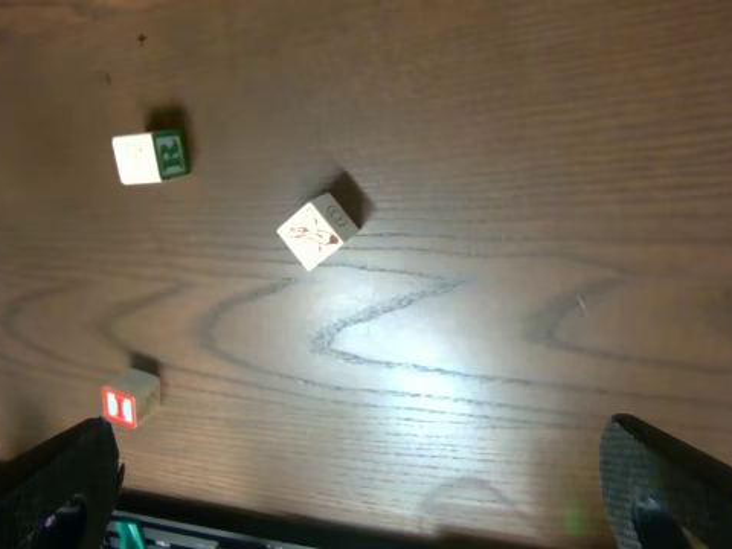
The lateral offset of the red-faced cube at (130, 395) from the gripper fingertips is 17 centimetres left.
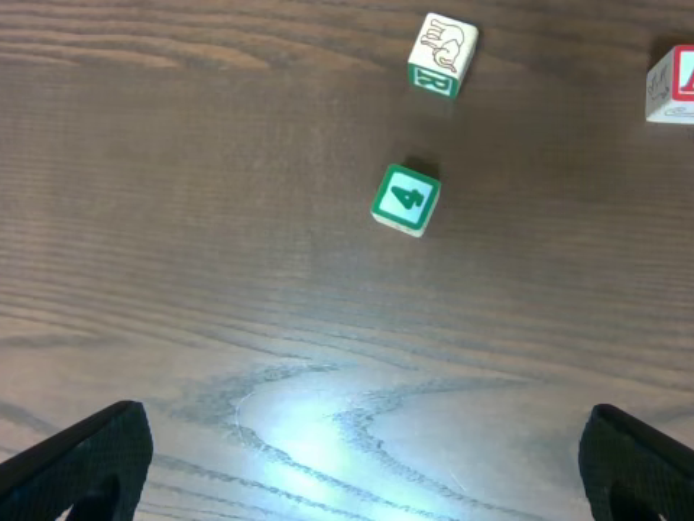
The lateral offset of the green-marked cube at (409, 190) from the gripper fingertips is 3 centimetres right.
